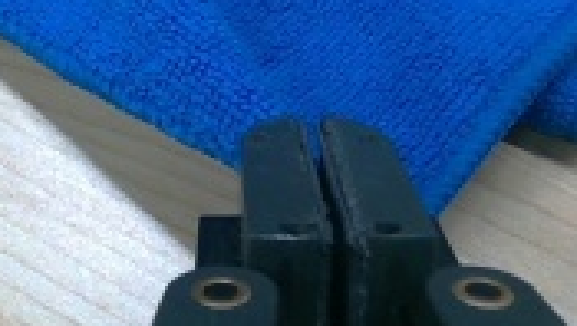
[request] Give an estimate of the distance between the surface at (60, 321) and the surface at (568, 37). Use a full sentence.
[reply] A straight line from the surface at (60, 321) to the surface at (568, 37) would be 12.0 centimetres long.
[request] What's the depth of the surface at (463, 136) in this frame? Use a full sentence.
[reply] The estimated depth of the surface at (463, 136) from the camera is 14.0 centimetres.
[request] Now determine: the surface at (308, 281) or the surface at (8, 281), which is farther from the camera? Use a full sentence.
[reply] Of the surface at (308, 281) and the surface at (8, 281), the camera is farther from the surface at (8, 281).
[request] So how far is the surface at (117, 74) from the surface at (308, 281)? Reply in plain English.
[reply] Straight-line distance, the surface at (117, 74) to the surface at (308, 281): 8.4 centimetres.
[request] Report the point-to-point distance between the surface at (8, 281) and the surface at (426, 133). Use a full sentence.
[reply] The real-world distance between the surface at (8, 281) and the surface at (426, 133) is approximately 9.0 centimetres.
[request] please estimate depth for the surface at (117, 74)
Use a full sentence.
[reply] The estimated depth of the surface at (117, 74) from the camera is 14.7 centimetres.
